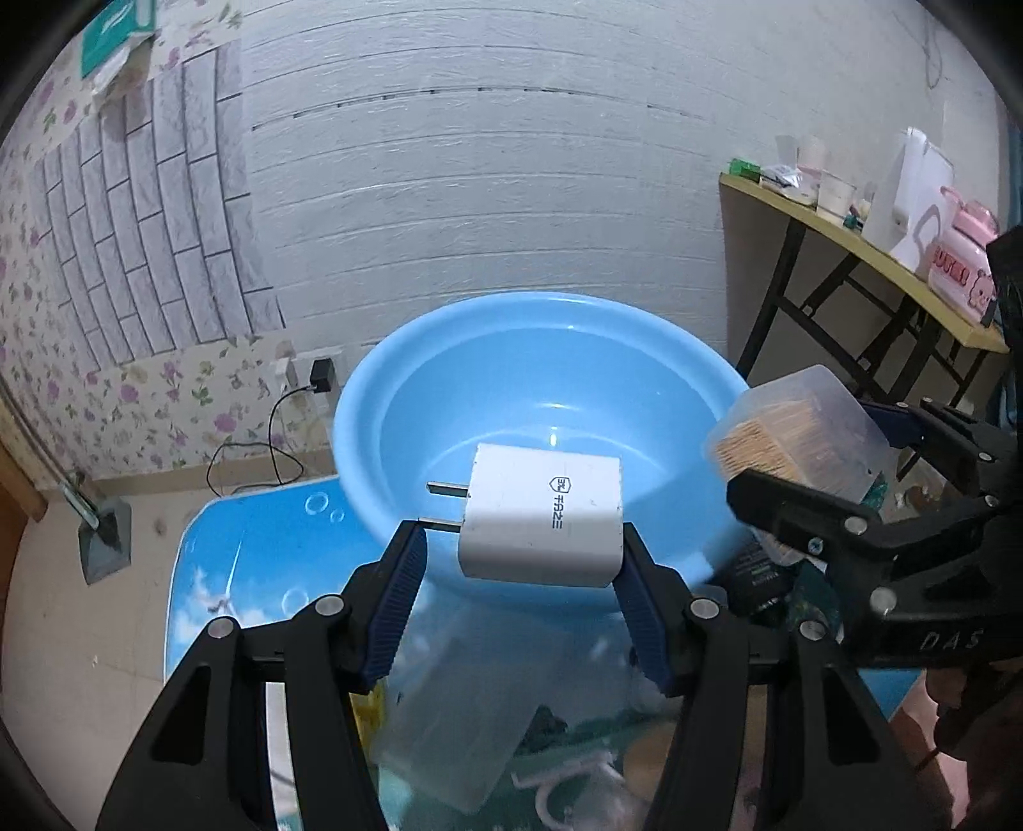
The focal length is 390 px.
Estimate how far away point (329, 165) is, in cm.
48.1
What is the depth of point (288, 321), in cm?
65.7
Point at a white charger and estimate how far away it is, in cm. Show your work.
Location: (541, 514)
Edges: (517, 581), (531, 449)
Apparent span = √((531 - 517)² + (581 - 449)²) = 133 px
Real span ≈ 3.9 cm
Depth = focal length × real span / apparent span = 390 × 3.9 / 133 = 11.4 cm
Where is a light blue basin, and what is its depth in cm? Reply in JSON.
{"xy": [573, 373], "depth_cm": 32.2}
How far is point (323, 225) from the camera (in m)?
0.55
